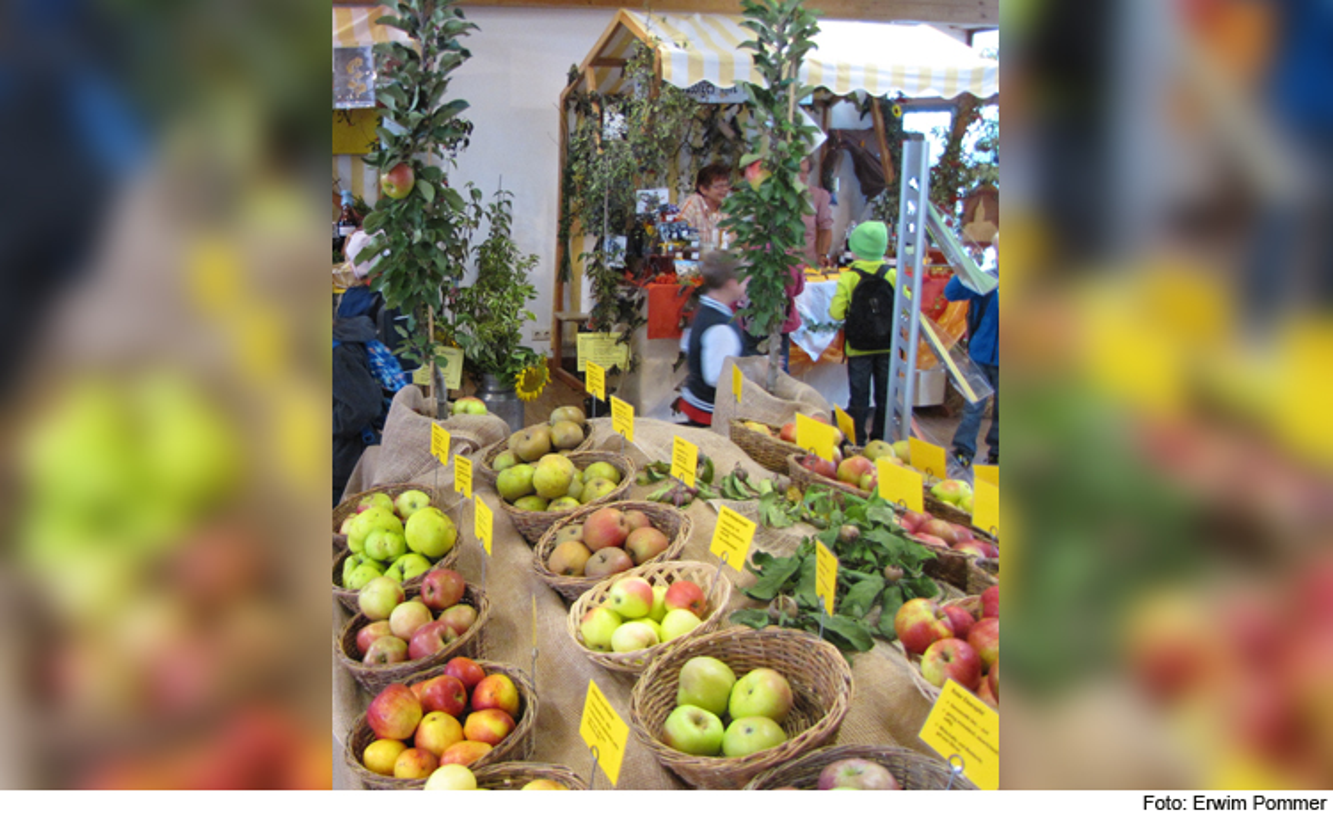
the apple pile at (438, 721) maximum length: 0.22 m
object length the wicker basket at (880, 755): 0.27 m
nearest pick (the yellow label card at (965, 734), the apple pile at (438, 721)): The yellow label card
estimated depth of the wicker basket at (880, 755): 1.26 m
